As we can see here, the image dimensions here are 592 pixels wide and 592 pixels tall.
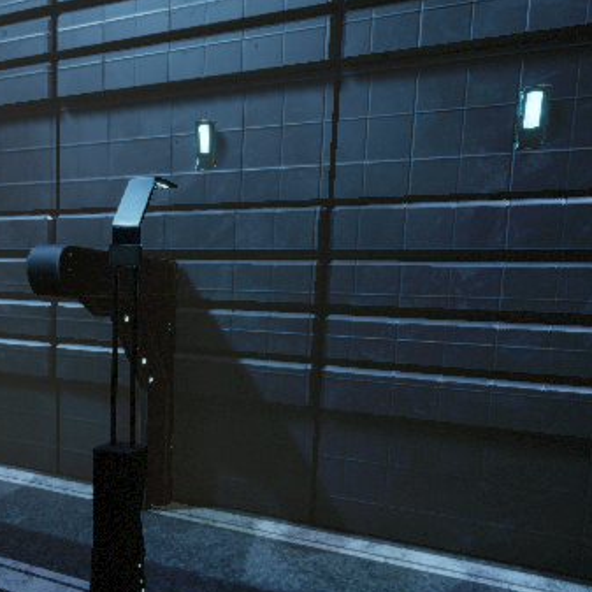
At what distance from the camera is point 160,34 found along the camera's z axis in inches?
441

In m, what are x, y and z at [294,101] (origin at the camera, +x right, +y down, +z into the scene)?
(-0.15, -3.43, 10.71)

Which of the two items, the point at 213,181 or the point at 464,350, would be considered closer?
the point at 464,350

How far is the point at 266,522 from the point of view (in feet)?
34.2

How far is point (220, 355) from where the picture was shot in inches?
433

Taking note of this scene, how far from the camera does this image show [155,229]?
11.2 meters

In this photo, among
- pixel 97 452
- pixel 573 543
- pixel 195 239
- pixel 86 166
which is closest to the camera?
pixel 97 452

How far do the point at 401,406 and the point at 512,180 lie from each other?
398cm

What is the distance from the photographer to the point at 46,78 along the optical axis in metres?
11.9

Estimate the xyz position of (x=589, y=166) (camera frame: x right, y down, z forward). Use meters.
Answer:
(4.23, -1.84, 9.54)

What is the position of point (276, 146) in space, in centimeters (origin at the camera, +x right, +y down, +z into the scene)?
(-46, -267, 1078)

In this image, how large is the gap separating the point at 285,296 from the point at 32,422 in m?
6.85

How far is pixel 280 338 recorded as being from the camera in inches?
412

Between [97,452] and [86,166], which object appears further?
[86,166]

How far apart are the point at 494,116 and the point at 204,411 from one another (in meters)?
7.14

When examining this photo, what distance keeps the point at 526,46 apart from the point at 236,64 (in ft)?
15.3

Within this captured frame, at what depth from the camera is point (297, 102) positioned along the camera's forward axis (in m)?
10.7

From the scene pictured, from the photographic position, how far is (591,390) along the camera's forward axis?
926 centimetres

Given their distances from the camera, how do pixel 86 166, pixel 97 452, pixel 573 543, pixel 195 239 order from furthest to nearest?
pixel 86 166, pixel 195 239, pixel 573 543, pixel 97 452

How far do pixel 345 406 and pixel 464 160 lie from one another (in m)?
4.48

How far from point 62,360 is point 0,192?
425 cm

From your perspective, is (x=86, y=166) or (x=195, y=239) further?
(x=86, y=166)

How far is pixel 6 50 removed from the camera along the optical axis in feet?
39.9
